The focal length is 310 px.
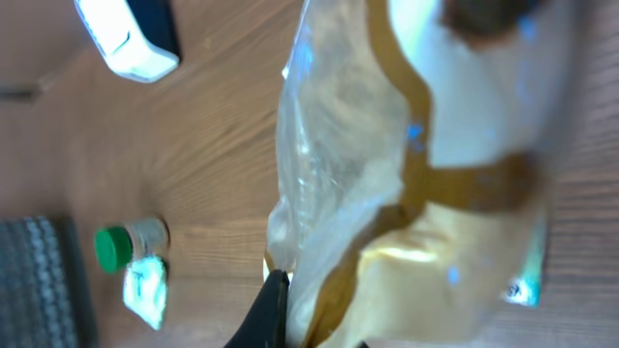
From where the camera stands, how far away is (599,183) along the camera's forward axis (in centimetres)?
20.9

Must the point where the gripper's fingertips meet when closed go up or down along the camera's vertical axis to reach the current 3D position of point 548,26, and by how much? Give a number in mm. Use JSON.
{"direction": "up", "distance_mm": 133}

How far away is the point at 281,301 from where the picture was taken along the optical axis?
7.2 centimetres

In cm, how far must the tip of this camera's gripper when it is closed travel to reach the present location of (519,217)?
19.8

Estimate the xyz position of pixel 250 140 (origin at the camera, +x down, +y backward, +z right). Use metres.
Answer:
(-0.039, -0.381, -0.068)

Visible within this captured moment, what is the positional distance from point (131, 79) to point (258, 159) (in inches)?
11.99

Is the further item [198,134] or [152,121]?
[152,121]

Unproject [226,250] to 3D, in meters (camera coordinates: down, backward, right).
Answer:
(0.107, -0.428, -0.109)

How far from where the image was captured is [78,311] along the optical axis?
0.69 metres

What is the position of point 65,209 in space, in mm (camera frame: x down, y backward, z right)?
(87, -738, -574)

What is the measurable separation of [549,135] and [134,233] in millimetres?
502

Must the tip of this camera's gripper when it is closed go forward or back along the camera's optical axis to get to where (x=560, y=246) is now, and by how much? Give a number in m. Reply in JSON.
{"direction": "forward", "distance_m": 0.130}

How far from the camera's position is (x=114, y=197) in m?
0.59

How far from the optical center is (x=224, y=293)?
441 millimetres

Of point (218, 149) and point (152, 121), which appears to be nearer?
point (218, 149)

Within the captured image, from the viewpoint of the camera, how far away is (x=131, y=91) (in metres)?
0.52

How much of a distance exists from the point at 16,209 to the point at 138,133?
0.76 meters

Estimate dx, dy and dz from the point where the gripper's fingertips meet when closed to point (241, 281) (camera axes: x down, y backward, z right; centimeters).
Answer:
(11.1, -32.4, -8.7)

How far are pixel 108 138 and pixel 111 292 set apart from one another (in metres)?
0.32

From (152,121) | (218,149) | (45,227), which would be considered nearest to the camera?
(218,149)

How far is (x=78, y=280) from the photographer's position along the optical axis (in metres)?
0.70

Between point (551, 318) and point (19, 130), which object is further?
point (19, 130)

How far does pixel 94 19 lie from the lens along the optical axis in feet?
1.33

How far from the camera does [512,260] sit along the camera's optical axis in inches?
8.74

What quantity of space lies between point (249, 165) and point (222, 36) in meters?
0.16

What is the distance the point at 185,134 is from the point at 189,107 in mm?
40

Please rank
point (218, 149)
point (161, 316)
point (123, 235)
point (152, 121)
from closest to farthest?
point (218, 149) → point (123, 235) → point (152, 121) → point (161, 316)
